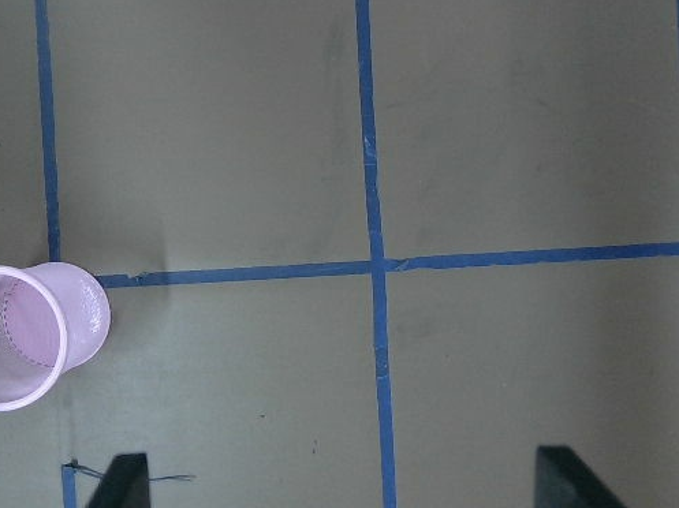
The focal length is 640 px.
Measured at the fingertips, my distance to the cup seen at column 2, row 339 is 15 in.
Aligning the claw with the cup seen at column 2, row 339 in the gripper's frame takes 9 in to the left and 2 in down.
